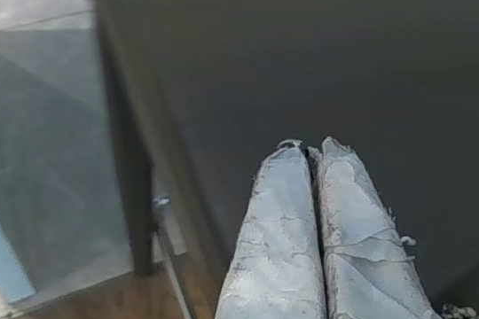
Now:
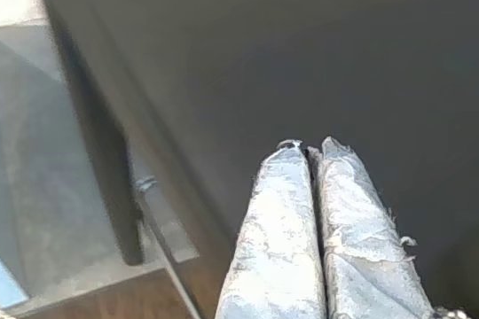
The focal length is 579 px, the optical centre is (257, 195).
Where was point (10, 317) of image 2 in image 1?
[18, 311]
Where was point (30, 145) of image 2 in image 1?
[26, 145]
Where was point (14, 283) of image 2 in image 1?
[24, 277]
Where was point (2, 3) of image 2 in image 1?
out of view
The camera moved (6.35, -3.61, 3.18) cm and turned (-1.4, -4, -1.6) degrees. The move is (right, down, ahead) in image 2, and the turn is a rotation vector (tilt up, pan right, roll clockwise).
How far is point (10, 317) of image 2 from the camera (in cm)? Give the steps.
Match in image 1: (18, 311)
Lens distortion: small
With the camera's turn undone = (18, 311) rotated by (1.4, 4, 1.6) degrees = (62, 288)
Disparity in x = 62 − 10 = 52 px
Pixels from centre = 62 − 257 = -195 px
Depth = (focal length × move right − pixels from centre × move ahead) ÷ disparity = (579 × 6.35 − (-195) × 3.18) ÷ 52 = (3676.65 − (-620.1)) ÷ 52 = 4296.75 ÷ 52 = 82.6 cm
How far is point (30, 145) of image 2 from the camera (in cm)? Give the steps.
Match in image 1: (26, 145)
Lens distortion: small
With the camera's turn undone = (26, 145) rotated by (1.4, 4, 1.6) degrees = (73, 126)
Disparity in x = 73 − 30 = 43 px
Pixels from centre = 73 − 257 = -184 px
Depth = (focal length × move right − pixels from centre × move ahead) ÷ disparity = (579 × 6.35 − (-184) × 3.18) ÷ 43 = (3676.65 − (-585.12)) ÷ 43 = 4261.77 ÷ 43 = 99.1 cm
